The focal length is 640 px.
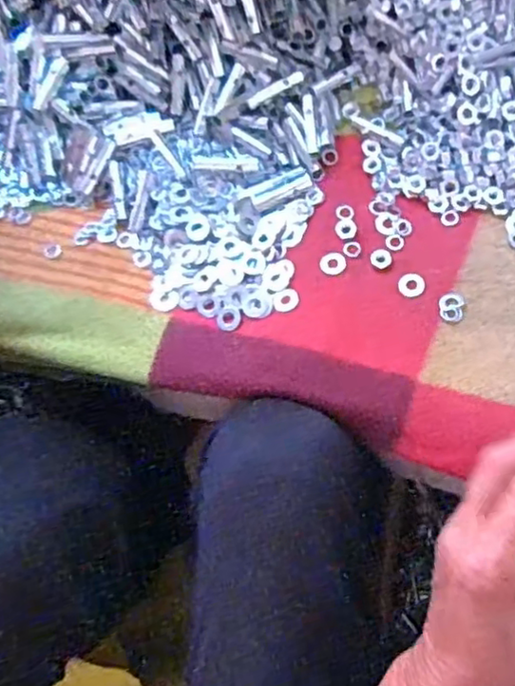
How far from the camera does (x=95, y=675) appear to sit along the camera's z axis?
22.60 inches

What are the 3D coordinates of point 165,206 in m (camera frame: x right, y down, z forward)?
(-0.057, -0.095, 0.483)

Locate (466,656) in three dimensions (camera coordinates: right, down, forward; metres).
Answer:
(0.095, 0.143, 0.272)

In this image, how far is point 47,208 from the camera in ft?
1.73

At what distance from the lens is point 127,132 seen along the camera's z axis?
1.650ft

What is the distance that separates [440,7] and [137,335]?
0.30m

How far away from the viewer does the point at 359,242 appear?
44.3 centimetres

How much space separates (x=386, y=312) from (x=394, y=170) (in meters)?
0.11

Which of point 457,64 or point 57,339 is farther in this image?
point 57,339

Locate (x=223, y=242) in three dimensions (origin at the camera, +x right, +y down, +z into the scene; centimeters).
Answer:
(-1.8, -6.8, 46.5)

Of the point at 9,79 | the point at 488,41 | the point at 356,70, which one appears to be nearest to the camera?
the point at 488,41

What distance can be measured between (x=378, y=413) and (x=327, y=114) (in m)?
0.23

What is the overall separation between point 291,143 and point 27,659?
45.7 centimetres

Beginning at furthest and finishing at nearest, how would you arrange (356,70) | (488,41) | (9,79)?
(9,79), (356,70), (488,41)

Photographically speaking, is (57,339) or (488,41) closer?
(488,41)

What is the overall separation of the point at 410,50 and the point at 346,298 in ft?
0.59

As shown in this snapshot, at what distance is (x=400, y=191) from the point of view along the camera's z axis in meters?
0.45

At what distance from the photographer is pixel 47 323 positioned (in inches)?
19.32

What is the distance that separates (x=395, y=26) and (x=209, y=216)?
7.33 inches

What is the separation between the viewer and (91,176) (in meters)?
0.51

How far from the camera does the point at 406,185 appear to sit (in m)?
0.45

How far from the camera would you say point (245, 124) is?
1.587ft
